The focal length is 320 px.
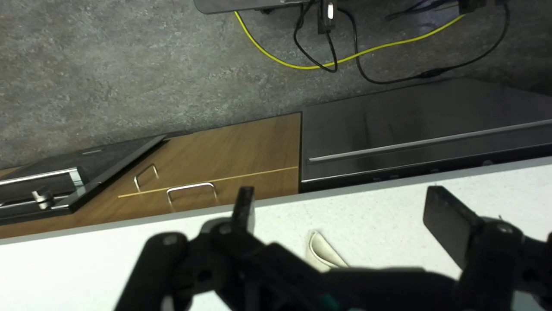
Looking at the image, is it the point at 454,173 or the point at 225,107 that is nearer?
the point at 454,173

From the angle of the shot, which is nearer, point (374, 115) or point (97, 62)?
point (374, 115)

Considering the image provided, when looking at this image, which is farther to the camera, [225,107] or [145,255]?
[225,107]

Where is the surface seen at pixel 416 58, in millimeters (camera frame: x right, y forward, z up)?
(547, 1242, 384)

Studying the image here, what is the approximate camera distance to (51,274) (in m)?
0.65

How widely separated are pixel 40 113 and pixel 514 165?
190.7cm

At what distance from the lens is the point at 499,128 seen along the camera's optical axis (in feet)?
2.01

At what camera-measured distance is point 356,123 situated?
34.37 inches

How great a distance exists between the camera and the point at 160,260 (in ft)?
0.32

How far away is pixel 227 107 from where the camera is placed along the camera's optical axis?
145.2cm

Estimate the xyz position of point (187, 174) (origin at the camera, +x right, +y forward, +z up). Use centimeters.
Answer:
(-24.3, 85.5, -4.9)

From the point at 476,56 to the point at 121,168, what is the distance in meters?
1.35

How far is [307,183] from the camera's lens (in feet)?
1.92

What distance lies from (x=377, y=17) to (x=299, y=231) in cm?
99.3

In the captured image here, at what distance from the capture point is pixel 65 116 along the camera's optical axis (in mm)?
1570

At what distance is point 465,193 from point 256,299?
49.8cm

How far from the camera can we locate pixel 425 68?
1251 mm

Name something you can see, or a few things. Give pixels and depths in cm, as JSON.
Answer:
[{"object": "cloth", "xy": [318, 255], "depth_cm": 56.3}]
